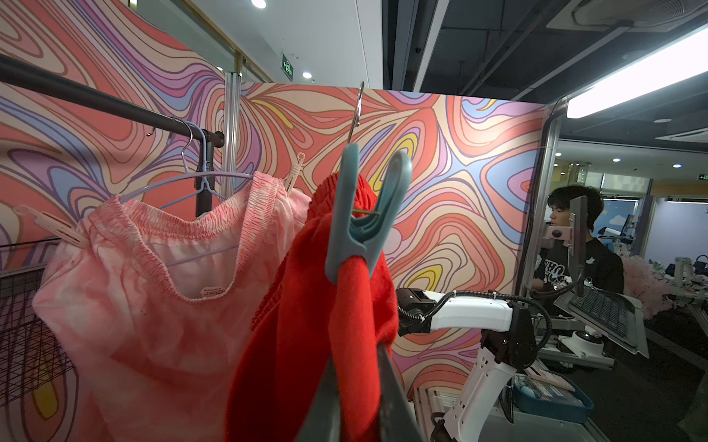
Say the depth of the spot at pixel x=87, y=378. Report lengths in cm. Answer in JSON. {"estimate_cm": 30.3}
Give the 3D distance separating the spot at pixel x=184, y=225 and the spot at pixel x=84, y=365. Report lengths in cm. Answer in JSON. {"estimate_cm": 18.9}
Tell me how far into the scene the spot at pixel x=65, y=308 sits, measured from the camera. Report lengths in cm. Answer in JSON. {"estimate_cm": 30.1}
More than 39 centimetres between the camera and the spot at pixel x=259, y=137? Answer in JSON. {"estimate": true}
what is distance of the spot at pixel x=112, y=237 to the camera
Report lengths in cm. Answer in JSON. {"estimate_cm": 32.7}
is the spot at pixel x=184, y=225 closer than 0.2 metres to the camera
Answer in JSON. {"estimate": false}
